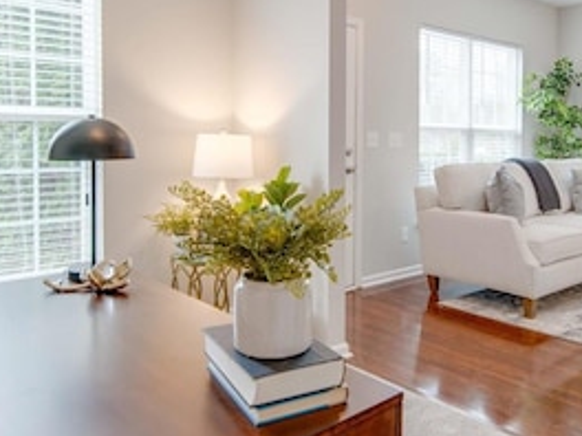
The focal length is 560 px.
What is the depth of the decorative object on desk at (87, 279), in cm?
167.0
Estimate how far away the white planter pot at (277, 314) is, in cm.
95.6
